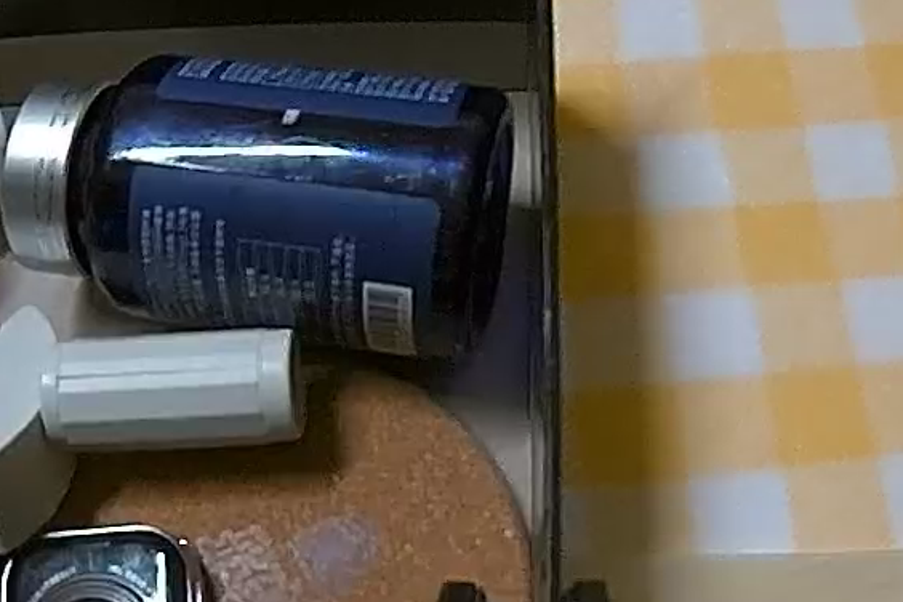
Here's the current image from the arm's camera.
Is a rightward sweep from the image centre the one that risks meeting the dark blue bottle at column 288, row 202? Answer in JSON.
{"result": "no"}
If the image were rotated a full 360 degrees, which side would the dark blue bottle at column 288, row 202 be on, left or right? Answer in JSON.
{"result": "left"}
